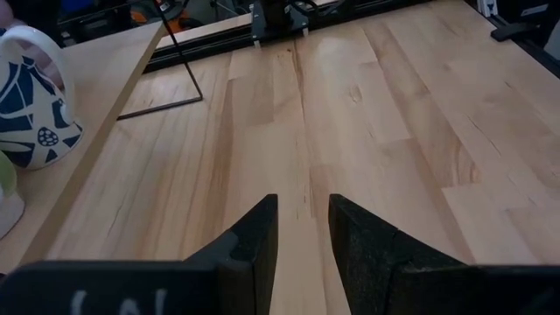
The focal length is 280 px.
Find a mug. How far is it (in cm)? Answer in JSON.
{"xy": [41, 132], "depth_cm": 23.2}
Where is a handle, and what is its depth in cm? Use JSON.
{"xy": [20, 33], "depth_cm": 20.1}
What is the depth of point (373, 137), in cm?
37.4
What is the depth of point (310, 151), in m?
0.38
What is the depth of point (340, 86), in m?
0.46
